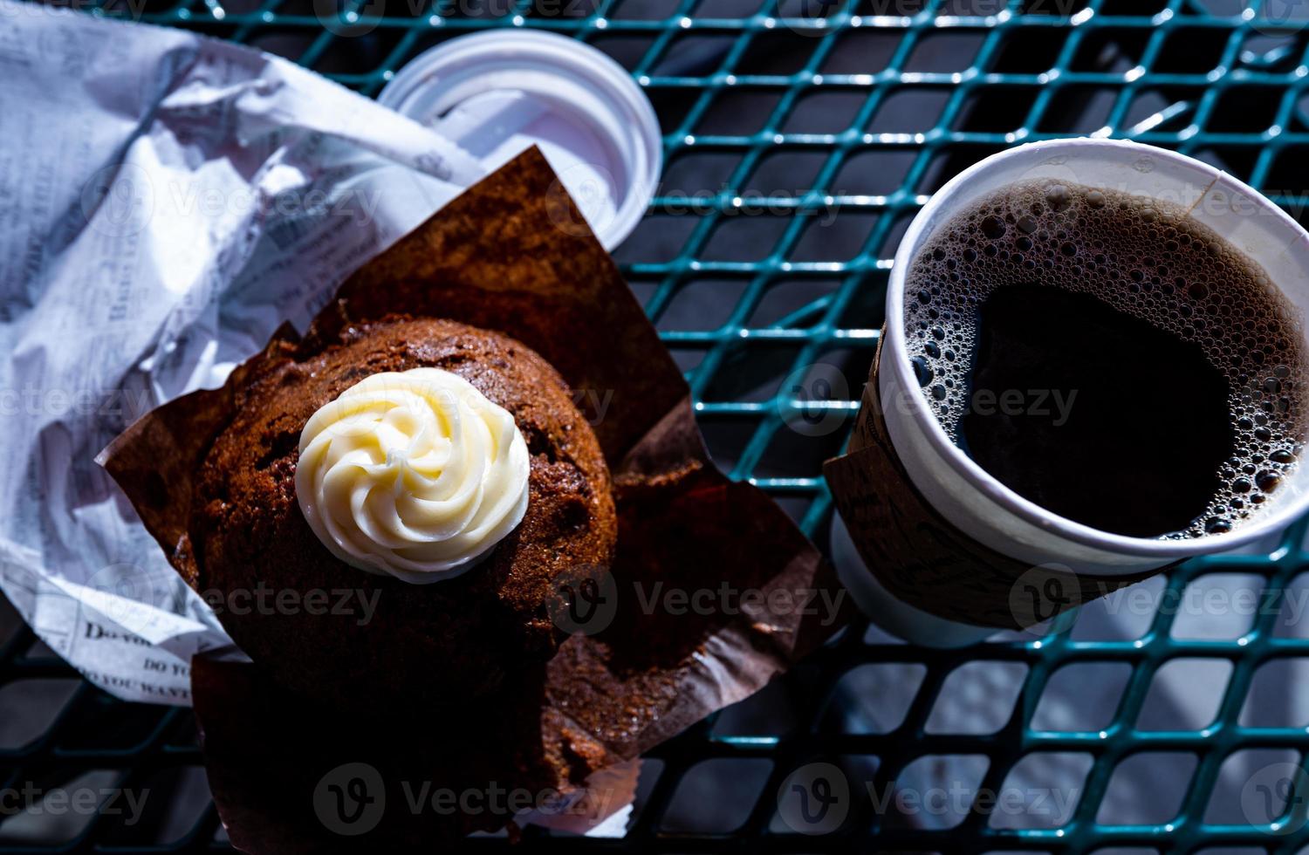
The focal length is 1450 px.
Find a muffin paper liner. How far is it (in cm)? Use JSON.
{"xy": [617, 632], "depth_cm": 35.9}
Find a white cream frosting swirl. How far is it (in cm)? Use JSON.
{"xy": [411, 475], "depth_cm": 30.9}
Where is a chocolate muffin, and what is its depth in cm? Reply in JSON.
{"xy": [377, 604], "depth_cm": 32.3}
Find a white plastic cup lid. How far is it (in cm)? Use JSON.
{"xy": [542, 115], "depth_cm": 44.0}
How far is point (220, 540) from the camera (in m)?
0.341
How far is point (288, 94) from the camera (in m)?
0.384
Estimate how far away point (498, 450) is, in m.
0.321
